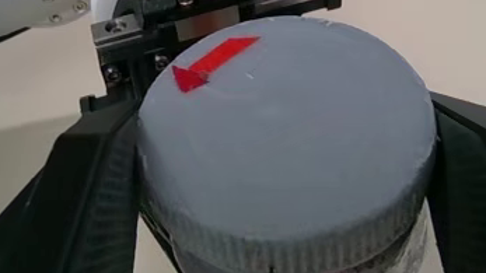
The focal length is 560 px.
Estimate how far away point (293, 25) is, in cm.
10.7
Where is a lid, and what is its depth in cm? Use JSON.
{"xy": [287, 139], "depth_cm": 8.6}
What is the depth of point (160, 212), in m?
0.085
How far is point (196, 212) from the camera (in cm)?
7.9
